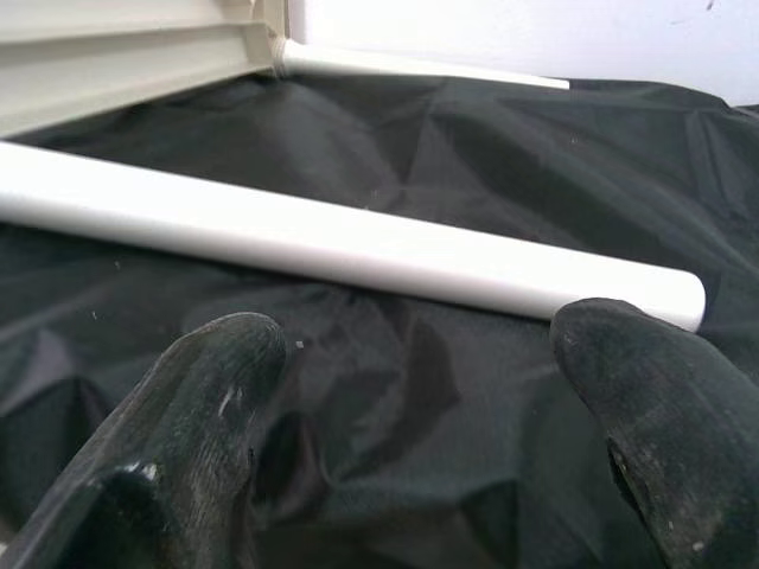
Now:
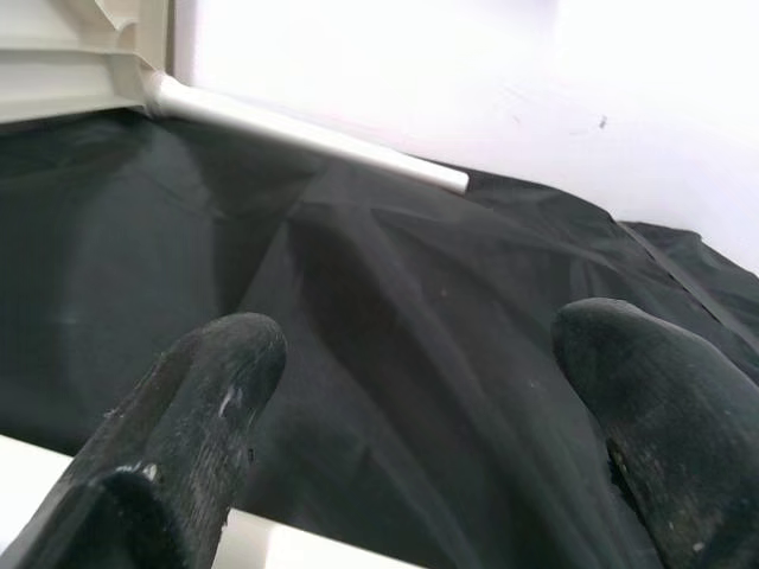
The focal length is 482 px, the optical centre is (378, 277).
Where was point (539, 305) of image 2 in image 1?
[660, 149]
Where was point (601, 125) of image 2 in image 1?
[709, 7]
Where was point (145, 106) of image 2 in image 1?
[273, 67]
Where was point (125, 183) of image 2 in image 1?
[292, 112]
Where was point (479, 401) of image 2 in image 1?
[622, 196]
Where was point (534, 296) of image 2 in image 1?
[654, 145]
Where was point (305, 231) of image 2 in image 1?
[445, 122]
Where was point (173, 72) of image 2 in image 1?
[292, 38]
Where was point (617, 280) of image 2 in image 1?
[736, 129]
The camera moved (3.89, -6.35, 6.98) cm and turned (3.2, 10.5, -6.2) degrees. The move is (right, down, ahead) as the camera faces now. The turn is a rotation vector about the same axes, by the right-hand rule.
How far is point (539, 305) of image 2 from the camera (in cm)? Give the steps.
Same point in image 1: (660, 149)
Lens distortion: small
With the camera's turn undone = (660, 149) rotated by (-3.2, -10.5, 6.2) degrees = (559, 210)
Shift in y = 210 − 305 = -95 px
Pixels from centre = 210 − 277 = -67 px
Depth = (focal length × move down − pixels from centre × move ahead) / shift = (482 × (-6.35) − (-67) × 6.98) / (-95) = (-3060.7 − (-467.66)) / (-95) = -2593.04 / (-95) = 27.3 cm
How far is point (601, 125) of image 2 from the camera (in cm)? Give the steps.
Same point in image 1: (709, 7)
Lens distortion: small
With the camera's turn undone = (709, 7) rotated by (-3.2, -10.5, 6.2) degrees = (608, 94)
Shift in y = 94 − 125 = -31 px
Pixels from centre = 94 − 277 = -183 px
Depth = (focal length × move down − pixels from centre × move ahead) / shift = (482 × (-6.35) − (-183) × 6.98) / (-31) = (-3060.7 − (-1277.34)) / (-31) = -1783.36 / (-31) = 57.5 cm
